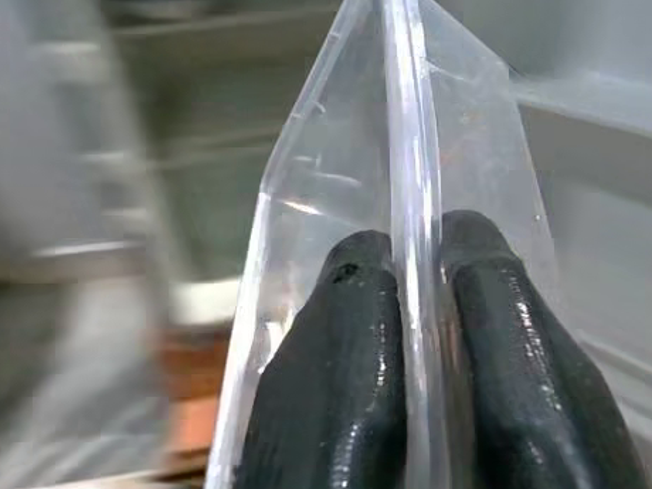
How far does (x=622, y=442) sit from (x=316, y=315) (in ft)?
0.12

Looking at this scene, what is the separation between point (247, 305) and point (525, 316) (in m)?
0.13

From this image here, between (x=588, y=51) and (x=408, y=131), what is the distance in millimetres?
496

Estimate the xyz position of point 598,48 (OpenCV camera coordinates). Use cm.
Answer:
(25.1, -18.0, 49.6)

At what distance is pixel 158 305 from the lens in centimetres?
82.9

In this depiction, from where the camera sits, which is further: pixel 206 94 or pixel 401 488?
pixel 206 94

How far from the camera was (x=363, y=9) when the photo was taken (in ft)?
0.47

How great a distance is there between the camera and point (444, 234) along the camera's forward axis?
84 mm

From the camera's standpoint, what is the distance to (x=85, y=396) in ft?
3.48

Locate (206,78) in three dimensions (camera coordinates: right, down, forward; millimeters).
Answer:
(-193, -267, 921)

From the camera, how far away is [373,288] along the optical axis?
70 mm

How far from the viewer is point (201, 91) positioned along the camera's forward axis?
35.15 inches

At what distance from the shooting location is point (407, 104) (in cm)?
9.7

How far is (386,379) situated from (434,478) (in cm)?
1.4

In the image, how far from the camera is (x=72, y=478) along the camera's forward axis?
3.116ft

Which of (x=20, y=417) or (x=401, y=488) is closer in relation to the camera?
(x=401, y=488)

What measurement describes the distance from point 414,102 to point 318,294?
0.138ft

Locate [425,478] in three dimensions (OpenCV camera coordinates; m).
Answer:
(0.011, 0.027, 0.066)

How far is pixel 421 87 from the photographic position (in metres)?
0.10

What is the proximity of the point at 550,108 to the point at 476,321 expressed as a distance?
0.48 m

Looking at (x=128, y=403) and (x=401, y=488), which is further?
(x=128, y=403)
